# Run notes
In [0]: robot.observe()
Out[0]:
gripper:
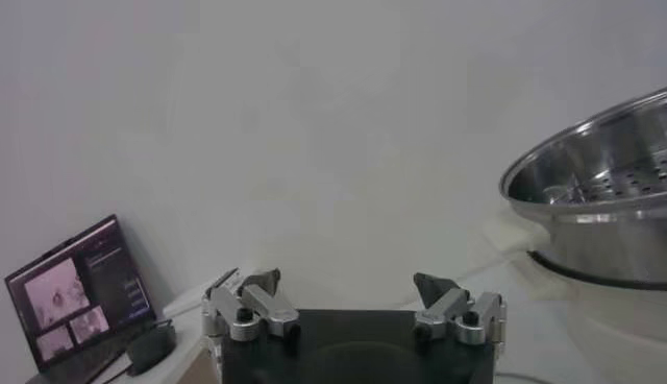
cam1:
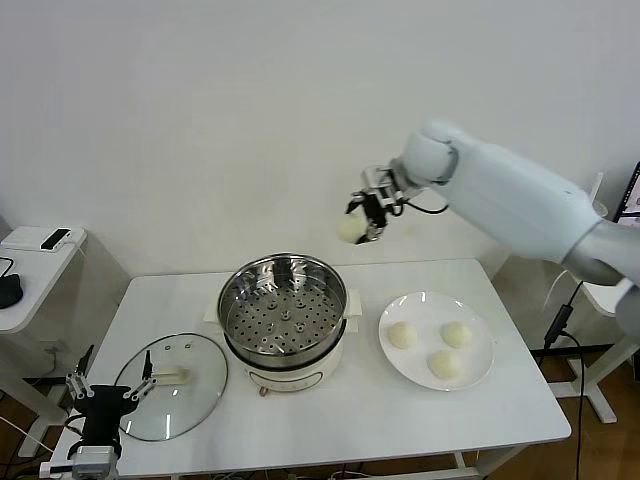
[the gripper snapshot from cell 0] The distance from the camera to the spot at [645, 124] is 40.3 centimetres.
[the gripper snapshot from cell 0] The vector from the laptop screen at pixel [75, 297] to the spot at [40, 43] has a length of 56.4 centimetres.
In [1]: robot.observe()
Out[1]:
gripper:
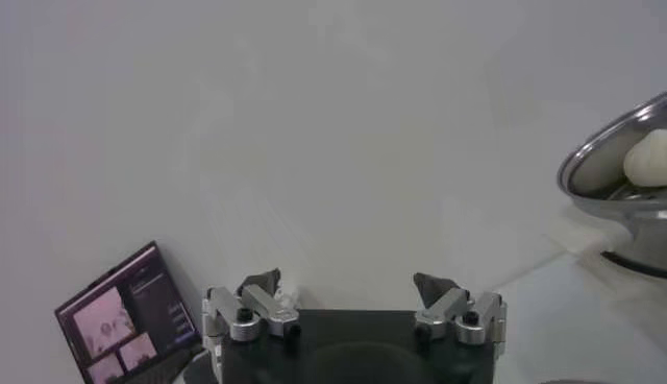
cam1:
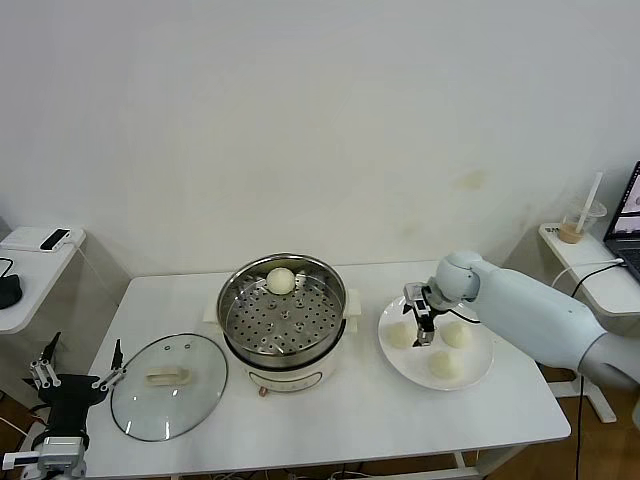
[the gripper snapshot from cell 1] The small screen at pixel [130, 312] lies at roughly 79.4 centimetres from the camera.
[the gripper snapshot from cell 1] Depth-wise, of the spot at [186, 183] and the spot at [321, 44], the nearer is the spot at [321, 44].
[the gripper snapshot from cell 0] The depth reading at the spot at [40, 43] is 72.2 centimetres.
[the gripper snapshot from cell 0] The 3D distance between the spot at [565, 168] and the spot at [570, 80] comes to 24.6 centimetres.
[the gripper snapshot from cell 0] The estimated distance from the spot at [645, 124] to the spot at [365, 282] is 50.8 centimetres.
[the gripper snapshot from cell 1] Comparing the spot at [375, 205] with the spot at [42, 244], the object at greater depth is the spot at [42, 244].
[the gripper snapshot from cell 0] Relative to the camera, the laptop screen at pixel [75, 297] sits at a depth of 78.8 centimetres.
